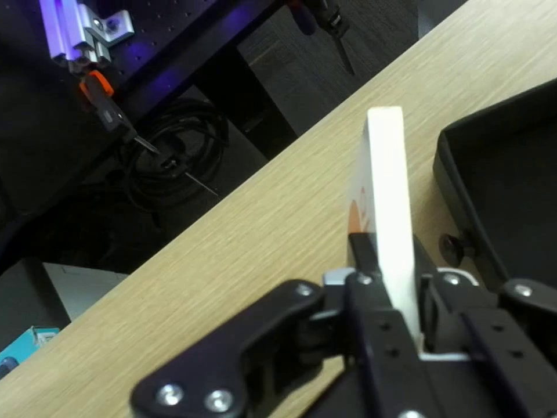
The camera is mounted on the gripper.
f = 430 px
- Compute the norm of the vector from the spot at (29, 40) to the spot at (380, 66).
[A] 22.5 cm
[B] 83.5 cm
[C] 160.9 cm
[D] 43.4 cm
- B
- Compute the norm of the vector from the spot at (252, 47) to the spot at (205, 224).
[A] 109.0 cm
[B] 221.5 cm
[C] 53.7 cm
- A
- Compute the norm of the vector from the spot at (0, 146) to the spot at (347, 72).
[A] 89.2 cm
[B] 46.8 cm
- A
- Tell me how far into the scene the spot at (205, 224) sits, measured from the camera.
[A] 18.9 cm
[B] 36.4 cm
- B
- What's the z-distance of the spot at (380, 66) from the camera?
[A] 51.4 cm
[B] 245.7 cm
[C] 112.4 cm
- C
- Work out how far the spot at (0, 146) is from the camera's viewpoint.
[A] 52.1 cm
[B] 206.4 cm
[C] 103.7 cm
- A
